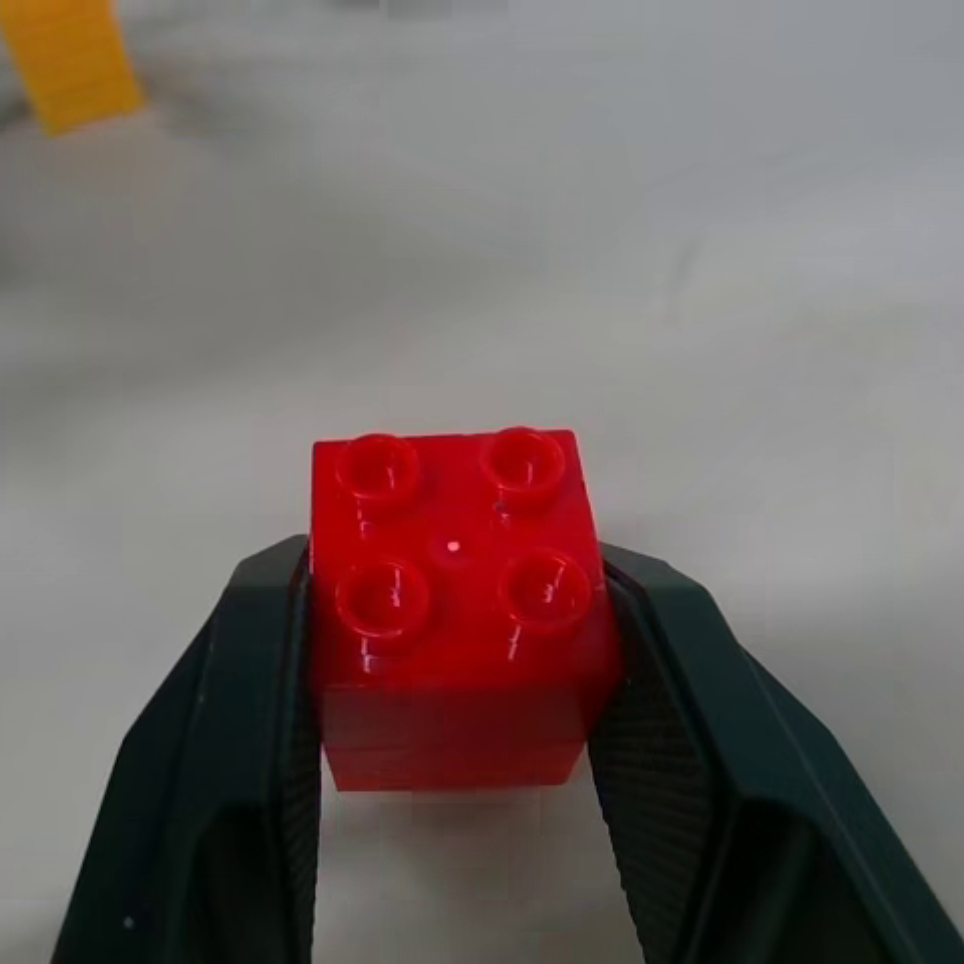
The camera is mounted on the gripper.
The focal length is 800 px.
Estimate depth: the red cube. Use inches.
3.0
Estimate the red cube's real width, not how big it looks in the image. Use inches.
1.1
